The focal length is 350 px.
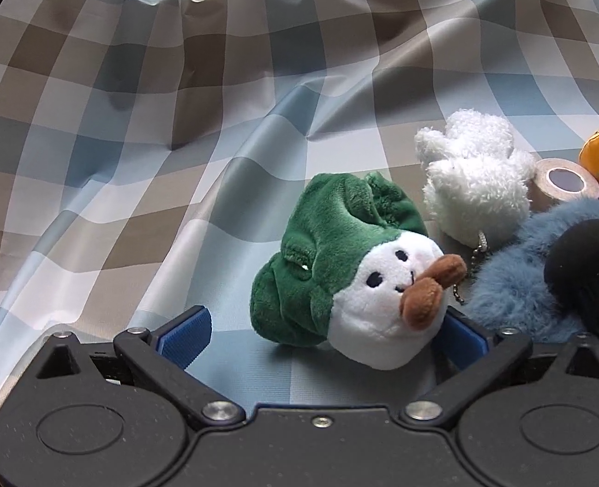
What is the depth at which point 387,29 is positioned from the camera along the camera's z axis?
1.074 ft

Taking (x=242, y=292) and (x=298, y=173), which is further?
(x=298, y=173)

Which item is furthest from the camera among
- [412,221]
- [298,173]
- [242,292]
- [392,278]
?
[298,173]

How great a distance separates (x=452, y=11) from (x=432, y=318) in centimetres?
35.8

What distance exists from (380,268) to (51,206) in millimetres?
356

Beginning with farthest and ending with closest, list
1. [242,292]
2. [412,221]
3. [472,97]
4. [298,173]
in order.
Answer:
[472,97]
[298,173]
[242,292]
[412,221]

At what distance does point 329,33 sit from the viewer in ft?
1.119

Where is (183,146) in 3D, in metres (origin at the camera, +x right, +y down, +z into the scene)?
(-0.130, -0.106, 0.357)

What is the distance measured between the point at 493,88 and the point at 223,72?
0.961 ft

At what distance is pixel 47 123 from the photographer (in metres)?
0.297

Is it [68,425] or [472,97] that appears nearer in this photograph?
[68,425]

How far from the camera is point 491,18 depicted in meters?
0.268

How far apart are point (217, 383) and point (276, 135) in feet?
0.642

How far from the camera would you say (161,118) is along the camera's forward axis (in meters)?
0.355

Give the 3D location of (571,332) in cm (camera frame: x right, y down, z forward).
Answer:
(8.9, 3.1, 8.5)

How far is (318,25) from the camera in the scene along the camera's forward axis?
0.339 metres

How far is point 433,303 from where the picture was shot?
0.294 feet

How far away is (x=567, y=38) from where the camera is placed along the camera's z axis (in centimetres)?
27.0

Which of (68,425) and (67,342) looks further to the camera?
(67,342)

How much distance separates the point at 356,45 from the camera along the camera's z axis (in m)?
0.341

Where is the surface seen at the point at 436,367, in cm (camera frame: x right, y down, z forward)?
(5.7, 5.3, 13.0)

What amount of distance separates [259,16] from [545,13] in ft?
1.180

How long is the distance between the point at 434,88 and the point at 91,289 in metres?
0.339
